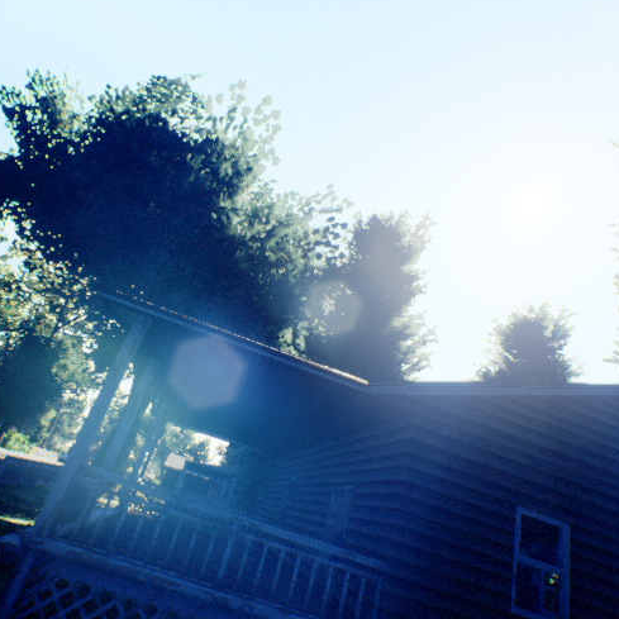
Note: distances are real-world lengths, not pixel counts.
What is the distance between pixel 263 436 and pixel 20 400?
15.6 metres

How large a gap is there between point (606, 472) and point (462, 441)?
2.98m

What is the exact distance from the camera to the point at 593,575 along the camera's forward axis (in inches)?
272

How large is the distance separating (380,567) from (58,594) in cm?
449

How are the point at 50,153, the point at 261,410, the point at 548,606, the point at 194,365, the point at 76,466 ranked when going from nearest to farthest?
the point at 76,466 → the point at 194,365 → the point at 261,410 → the point at 548,606 → the point at 50,153

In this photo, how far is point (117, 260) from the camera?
21.9 metres

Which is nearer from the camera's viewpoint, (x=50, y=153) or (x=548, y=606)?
(x=548, y=606)

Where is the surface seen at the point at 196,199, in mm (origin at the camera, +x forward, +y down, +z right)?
(26540, -7153, -7447)

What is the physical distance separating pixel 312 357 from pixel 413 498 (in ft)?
49.1

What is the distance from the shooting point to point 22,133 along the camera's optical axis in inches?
1060

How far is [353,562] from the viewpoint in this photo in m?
7.06

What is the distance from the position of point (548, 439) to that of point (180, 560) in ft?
23.6

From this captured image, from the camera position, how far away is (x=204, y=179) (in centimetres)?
2598

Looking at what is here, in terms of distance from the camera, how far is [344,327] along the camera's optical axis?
20.0 metres

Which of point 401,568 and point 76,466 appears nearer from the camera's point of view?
point 76,466

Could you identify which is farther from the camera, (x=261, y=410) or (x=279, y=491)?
(x=279, y=491)

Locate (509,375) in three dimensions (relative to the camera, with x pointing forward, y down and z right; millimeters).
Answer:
(23297, 3736, 11042)

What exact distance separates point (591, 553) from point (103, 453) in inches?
1151

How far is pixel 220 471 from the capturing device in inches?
1435

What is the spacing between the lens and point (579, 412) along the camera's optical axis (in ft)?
26.9

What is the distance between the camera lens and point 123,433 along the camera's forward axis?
788cm

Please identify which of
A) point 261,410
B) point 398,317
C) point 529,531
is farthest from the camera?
point 398,317

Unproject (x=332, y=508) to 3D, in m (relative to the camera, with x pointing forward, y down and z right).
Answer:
(9.09, 4.58, 0.51)
